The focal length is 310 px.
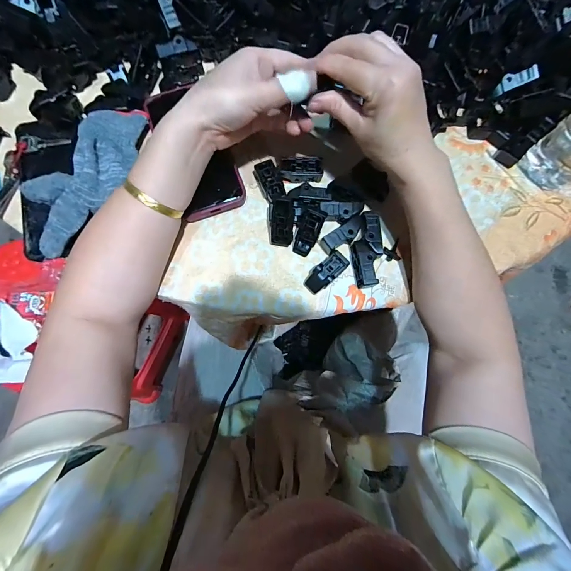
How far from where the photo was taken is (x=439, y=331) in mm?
303

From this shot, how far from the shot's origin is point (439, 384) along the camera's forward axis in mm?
300

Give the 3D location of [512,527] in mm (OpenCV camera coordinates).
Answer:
(146, 155, 196)

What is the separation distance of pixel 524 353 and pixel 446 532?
1.288 meters

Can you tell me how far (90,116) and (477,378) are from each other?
0.479 metres

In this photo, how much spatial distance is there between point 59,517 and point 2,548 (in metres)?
0.023

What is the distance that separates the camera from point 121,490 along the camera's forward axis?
199 millimetres

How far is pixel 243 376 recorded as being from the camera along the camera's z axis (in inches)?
21.63

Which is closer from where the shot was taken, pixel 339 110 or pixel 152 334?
pixel 339 110

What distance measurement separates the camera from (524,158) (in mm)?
368

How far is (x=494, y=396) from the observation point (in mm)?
274

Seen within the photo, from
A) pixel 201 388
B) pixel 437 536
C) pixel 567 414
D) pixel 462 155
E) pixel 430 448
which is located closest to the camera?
pixel 437 536

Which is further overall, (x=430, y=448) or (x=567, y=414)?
(x=567, y=414)

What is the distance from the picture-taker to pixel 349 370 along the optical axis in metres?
0.663

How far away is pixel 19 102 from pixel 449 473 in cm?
59.0

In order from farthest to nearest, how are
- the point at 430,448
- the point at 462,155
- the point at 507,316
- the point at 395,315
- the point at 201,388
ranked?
the point at 395,315
the point at 201,388
the point at 462,155
the point at 507,316
the point at 430,448

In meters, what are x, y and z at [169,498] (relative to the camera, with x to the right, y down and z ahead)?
(-0.081, 0.148, 0.212)

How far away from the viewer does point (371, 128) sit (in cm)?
25.3

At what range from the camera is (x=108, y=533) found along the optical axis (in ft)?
0.579

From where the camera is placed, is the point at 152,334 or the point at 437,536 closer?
the point at 437,536

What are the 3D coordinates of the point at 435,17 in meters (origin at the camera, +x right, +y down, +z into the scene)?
(0.170, -0.305, 0.347)

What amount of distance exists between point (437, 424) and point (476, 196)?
0.260 metres

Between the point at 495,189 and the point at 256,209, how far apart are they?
281mm
